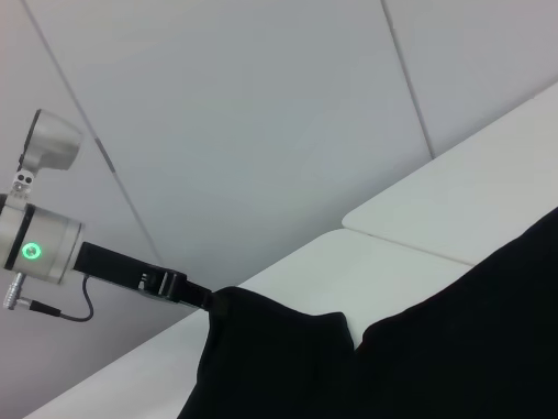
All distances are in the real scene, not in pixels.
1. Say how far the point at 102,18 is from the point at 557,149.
51.6 centimetres
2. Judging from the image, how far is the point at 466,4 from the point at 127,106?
44.7 centimetres
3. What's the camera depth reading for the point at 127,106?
72.7 centimetres
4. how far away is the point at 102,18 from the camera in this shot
69.4 centimetres
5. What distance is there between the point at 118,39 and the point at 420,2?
37.3 centimetres
